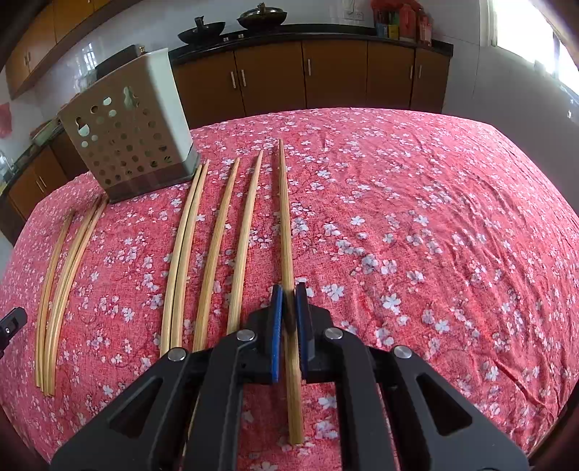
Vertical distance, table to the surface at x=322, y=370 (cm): 5.0
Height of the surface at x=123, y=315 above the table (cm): 0.0
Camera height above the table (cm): 12.4
